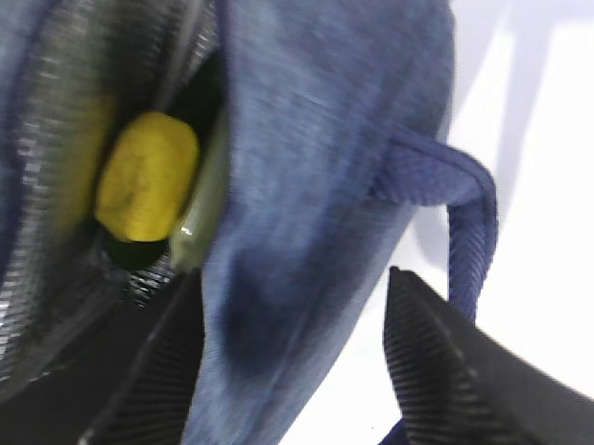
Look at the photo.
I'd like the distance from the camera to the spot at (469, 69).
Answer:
26.5 centimeters.
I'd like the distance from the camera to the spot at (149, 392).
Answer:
8.2 centimeters.
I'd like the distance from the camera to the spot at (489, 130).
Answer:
25.9 centimeters.
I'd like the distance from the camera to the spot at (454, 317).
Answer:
9.4 centimeters.
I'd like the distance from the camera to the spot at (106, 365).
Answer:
7.8 centimeters.
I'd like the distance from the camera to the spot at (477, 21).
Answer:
26.2 centimeters.
